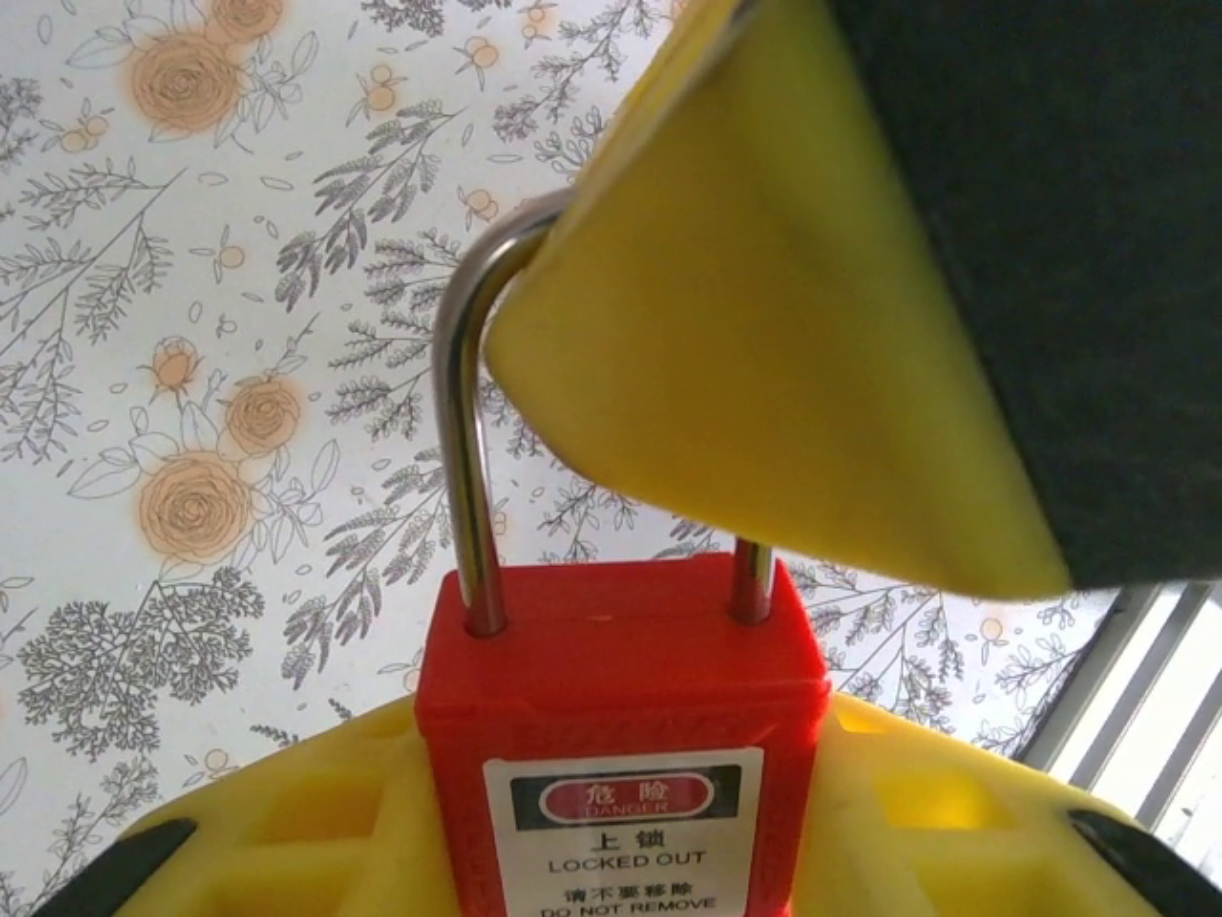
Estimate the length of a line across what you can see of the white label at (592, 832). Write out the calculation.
Physical size ~ 2.6 cm
Edge pixels: (495, 832), (753, 832)
Apparent size = 753 - 495 = 258 px
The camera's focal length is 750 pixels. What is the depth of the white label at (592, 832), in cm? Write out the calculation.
Distance from the camera = focal length * physical size / apparent size = 750 * 2.6 / 258 = 7.6 cm
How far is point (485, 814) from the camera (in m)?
0.07
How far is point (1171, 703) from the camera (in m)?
0.30
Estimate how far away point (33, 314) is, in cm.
27.8
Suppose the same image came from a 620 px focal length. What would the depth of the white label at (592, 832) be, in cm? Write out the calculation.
Distance from the camera = focal length * physical size / apparent size = 620 * 2.6 / 258 = 6.2 cm
